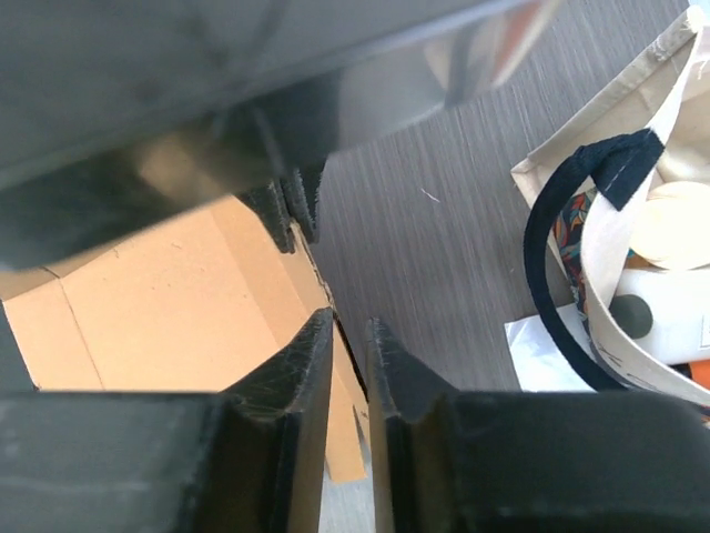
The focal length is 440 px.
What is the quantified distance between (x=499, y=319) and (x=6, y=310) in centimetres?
50.5

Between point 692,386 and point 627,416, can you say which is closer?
point 627,416

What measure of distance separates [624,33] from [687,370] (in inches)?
14.20

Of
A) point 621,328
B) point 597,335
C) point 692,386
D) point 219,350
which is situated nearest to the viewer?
point 692,386

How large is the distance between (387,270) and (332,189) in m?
0.10

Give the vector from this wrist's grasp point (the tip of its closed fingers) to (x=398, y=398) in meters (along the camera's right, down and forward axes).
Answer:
(0.010, 0.005, -0.073)

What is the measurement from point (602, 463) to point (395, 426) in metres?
0.02

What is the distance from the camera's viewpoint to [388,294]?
1.433 ft

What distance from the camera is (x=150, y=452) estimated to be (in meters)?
0.03

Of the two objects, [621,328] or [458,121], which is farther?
[458,121]

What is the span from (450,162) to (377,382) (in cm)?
40.4

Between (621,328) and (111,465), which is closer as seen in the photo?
(111,465)

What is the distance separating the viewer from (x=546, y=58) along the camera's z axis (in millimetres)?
471

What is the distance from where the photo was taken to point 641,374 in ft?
0.79

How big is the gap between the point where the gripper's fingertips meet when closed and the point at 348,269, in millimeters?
294

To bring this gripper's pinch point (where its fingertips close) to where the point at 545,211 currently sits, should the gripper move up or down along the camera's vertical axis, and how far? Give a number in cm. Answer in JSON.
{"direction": "up", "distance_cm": 5.0}

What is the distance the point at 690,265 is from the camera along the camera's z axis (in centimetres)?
33.4

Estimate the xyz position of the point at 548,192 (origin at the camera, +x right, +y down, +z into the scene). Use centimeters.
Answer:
(10.9, -4.1, 24.5)

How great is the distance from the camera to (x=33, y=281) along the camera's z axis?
0.45 m

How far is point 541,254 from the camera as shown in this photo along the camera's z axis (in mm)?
292

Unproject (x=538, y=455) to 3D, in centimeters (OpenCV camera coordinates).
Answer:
(1.3, 1.4, 3.2)

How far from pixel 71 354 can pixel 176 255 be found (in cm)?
14.6

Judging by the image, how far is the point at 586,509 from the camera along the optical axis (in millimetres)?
30

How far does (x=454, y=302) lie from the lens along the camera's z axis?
17.01 inches

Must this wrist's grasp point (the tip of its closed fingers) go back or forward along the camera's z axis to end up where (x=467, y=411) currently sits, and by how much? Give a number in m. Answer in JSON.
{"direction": "back", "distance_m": 0.115}

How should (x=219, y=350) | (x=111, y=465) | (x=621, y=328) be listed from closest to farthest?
(x=111, y=465) → (x=621, y=328) → (x=219, y=350)

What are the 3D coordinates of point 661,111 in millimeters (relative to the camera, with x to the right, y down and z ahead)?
(144, -73, 203)
